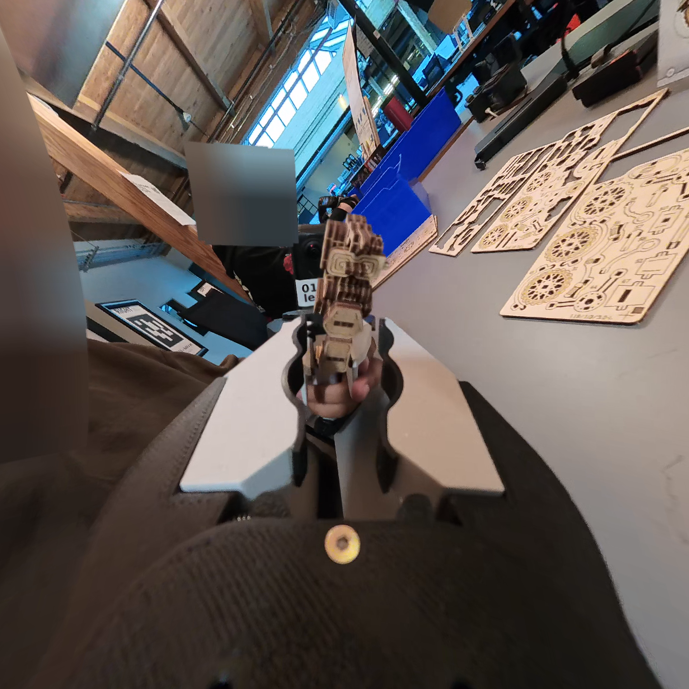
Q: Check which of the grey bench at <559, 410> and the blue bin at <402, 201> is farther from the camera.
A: The blue bin
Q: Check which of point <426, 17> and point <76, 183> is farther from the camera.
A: Point <426, 17>
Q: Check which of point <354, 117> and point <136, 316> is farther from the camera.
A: Point <354, 117>
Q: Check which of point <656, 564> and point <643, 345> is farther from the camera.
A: Point <643, 345>
